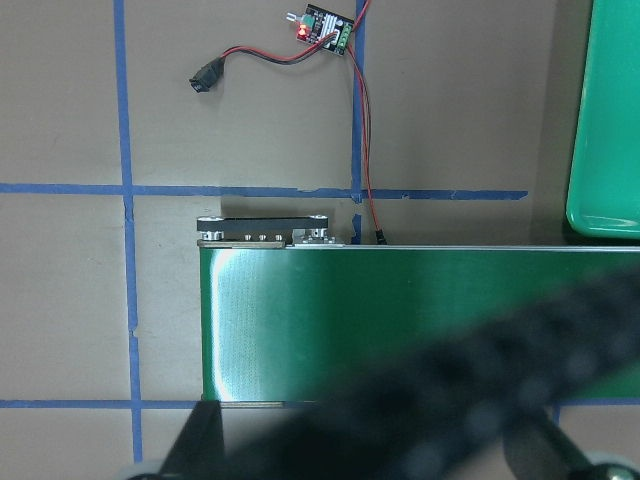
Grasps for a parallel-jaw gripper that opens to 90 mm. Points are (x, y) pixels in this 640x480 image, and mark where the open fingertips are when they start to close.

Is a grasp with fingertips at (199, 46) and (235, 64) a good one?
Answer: No

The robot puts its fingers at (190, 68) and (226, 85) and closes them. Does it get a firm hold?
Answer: Yes

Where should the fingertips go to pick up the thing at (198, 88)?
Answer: [[193, 64], [224, 89]]

